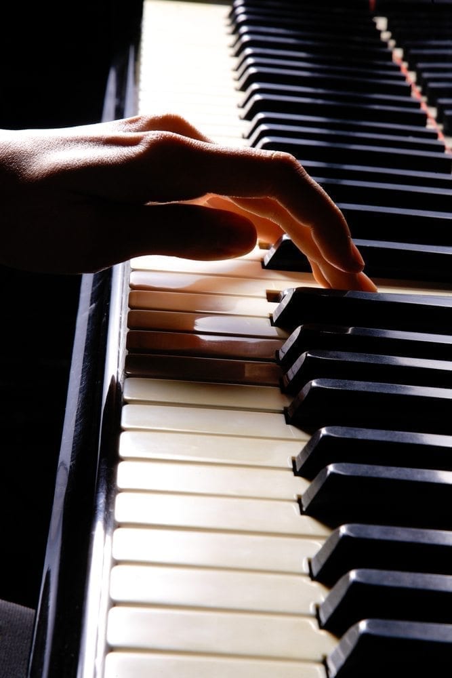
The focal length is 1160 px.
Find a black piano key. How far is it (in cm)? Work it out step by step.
Location: (345, 137)
Edge pixels: (254, 130), (442, 144)
Span in pixels = √((442 − 254)² + (144 − 130)²) = 189 px
Actual span ≈ 7.8 cm
Distance = focal length × actual span ÷ span in pixels = 1160 × 7.8 ÷ 189 = 47.9 cm
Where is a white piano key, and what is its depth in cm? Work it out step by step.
Location: (217, 634)
Edge pixels: (109, 626), (335, 642)
Span in pixels = √((335 − 109)² + (642 − 626)²) = 227 px
Actual span ≈ 5.7 cm
Distance = focal length × actual span ÷ span in pixels = 1160 × 5.7 ÷ 227 = 29.1 cm
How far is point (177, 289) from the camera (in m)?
0.393
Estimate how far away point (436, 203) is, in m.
0.444
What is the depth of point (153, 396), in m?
0.348
